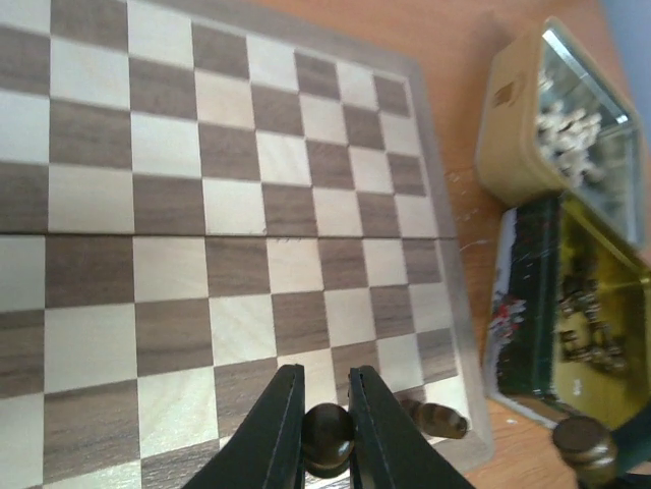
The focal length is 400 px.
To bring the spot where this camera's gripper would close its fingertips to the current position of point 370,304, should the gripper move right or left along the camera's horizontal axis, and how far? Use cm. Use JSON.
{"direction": "right", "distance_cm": 2.6}

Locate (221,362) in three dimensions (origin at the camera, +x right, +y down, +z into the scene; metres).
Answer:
(-0.045, 0.051, 0.176)

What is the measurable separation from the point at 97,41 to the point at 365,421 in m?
0.201

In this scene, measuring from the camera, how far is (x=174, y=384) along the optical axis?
0.163 m

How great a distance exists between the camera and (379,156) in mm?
259

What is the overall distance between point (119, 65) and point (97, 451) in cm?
16.4

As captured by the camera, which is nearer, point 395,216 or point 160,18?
point 160,18

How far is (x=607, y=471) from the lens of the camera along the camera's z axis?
5.23 inches

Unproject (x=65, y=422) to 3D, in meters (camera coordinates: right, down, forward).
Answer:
(-0.092, 0.063, 0.142)

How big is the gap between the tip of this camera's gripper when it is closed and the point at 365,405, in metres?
0.025

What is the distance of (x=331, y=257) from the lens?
21.9 cm

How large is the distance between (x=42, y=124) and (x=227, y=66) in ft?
0.313

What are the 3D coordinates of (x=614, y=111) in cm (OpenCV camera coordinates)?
(33.1, -15.2, 44.6)

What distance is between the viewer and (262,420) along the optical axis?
67 millimetres

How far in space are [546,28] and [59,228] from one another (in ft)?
1.462

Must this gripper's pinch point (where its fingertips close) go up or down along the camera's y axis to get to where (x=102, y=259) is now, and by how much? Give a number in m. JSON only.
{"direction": "up", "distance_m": 0.029}

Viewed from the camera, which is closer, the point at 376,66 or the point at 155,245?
the point at 155,245

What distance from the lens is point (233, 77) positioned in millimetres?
214

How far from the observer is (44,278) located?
0.148 meters

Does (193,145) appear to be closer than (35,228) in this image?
No

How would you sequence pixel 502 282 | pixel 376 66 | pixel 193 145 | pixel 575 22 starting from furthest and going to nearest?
pixel 575 22, pixel 502 282, pixel 376 66, pixel 193 145

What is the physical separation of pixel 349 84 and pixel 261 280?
0.147m

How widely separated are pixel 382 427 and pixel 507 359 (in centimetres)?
25.7

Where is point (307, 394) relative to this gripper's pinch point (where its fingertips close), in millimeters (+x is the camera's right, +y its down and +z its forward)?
(-8, 38, 99)

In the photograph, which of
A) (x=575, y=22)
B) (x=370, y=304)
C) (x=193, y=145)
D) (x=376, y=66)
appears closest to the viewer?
(x=193, y=145)

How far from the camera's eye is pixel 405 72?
295mm

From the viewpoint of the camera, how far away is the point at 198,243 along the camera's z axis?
0.183m
